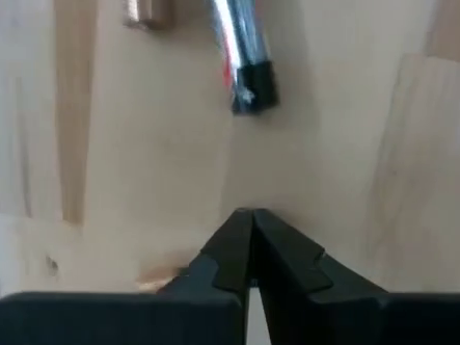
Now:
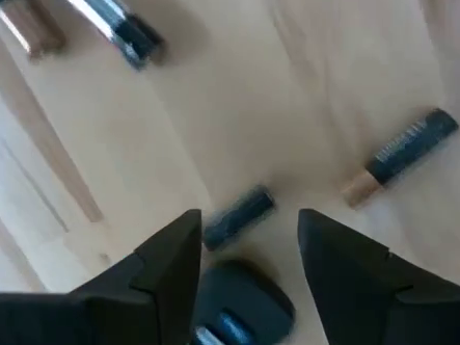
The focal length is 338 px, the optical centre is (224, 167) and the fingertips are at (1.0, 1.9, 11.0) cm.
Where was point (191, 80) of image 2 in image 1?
[272, 146]
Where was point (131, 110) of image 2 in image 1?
[192, 137]
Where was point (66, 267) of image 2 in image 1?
out of view
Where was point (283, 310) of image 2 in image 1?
out of view
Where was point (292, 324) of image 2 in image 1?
out of view
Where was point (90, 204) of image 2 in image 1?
[76, 201]
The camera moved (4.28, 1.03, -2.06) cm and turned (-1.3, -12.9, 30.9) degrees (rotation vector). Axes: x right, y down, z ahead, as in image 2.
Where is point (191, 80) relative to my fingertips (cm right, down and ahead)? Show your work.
Same point in image 1: (272, 146)
Lens distortion: small
With the camera's turn undone = (272, 146) rotated by (1.3, 12.9, -30.9) degrees = (329, 94)
Parallax in x = 329 − 191 = 138 px
Pixels from centre = 329 − 224 = 105 px
Depth = (focal length × move right − pixels from centre × move ahead) ÷ parallax = (338 × 4.28 − 105 × (-2.06)) ÷ 138 = (1446.64 − (-216.3)) ÷ 138 = 1662.94 ÷ 138 = 12.1 cm
Right of the camera = (x − centre x) × depth ÷ focal length = (191 − 224) × 12.1 ÷ 338 = -1.2 cm
Down from the camera = (y − centre y) × depth ÷ focal length = (80 − 167) × 12.1 ÷ 338 = -3.1 cm
From the fingertips = (right, down, depth) − fingertips = (-1.2, -3.1, 12.1) − (1.0, 1.9, 11.0) = (-2.2, -5.0, 1.1) cm
Would the fingertips close on that exact spot? no
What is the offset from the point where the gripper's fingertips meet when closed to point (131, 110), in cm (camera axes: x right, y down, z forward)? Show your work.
Same point in image 1: (192, 137)
Lens distortion: small
With the camera's turn undone = (192, 137) rotated by (1.3, 12.9, -30.9) degrees = (252, 130)
Parallax in x = 252 − 131 = 121 px
Pixels from centre = 252 − 224 = 28 px
Depth = (focal length × move right − pixels from centre × move ahead) ÷ parallax = (338 × 4.28 − 28 × (-2.06)) ÷ 121 = (1446.64 − (-57.68)) ÷ 121 = 1504.32 ÷ 121 = 12.4 cm
Right of the camera = (x − centre x) × depth ÷ focal length = (131 − 224) × 12.4 ÷ 338 = -3.4 cm
Down from the camera = (y − centre y) × depth ÷ focal length = (110 − 167) × 12.4 ÷ 338 = -2.1 cm
From the fingertips = (right, down, depth) − fingertips = (-3.4, -2.1, 12.4) − (1.0, 1.9, 11.0) = (-4.4, -4.0, 1.4) cm
Would the fingertips close on that exact spot? no
